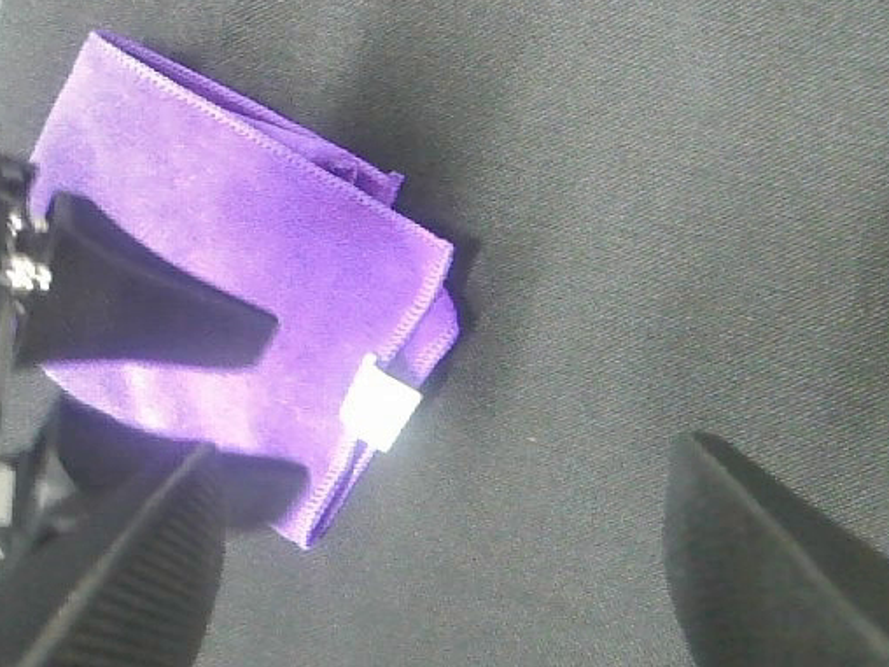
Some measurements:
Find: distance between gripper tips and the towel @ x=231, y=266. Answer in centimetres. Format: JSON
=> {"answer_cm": 23.7}
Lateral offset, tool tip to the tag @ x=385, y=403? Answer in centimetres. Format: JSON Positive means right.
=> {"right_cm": -1.7}
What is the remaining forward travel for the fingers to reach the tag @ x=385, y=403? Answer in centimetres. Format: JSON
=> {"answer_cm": 19.2}
